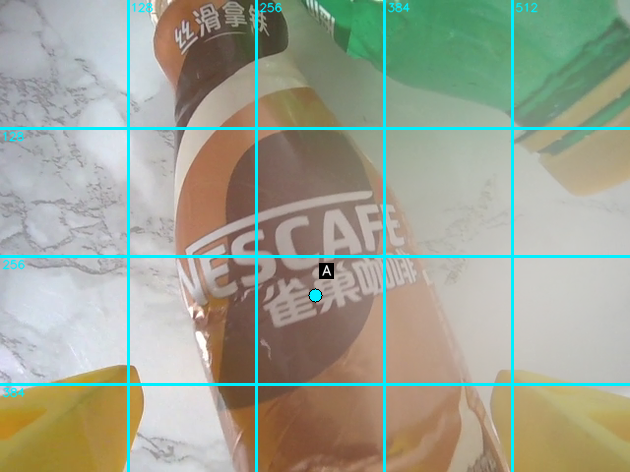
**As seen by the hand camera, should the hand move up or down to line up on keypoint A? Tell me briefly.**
Up from the camera's view.

